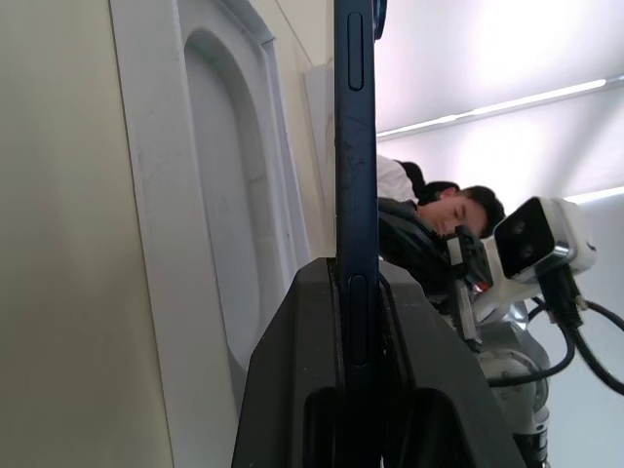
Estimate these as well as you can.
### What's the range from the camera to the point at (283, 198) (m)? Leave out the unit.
0.218

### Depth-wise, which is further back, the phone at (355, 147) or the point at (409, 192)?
point at (409, 192)

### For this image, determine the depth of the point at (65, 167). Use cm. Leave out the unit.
10.2

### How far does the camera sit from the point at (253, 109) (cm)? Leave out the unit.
20.7

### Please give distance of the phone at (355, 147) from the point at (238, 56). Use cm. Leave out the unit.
14.5

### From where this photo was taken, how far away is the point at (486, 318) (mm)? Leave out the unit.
283

